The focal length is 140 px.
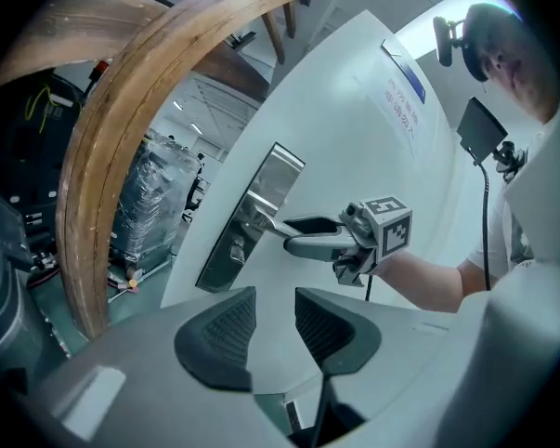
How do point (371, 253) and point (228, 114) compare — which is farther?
point (228, 114)

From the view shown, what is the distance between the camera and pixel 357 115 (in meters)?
0.253

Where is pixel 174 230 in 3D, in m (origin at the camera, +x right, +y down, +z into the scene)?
(-0.983, 0.069, 1.112)

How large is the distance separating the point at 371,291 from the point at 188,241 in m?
0.570

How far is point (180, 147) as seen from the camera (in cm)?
70.0

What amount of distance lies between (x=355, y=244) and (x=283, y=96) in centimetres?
28.8

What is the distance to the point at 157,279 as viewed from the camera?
0.921 m

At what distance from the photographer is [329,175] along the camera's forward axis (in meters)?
0.272

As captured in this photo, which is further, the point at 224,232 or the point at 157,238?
the point at 157,238

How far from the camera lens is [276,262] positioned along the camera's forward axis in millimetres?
292

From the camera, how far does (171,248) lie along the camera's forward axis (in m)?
1.236

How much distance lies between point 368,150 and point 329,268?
304 millimetres

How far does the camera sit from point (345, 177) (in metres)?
0.283

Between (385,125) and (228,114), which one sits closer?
(385,125)

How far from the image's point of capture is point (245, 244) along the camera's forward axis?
259 millimetres

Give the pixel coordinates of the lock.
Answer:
(231, 254)

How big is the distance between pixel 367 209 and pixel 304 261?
17.6 centimetres

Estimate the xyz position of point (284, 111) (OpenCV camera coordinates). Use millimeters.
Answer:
(10, -209, 217)
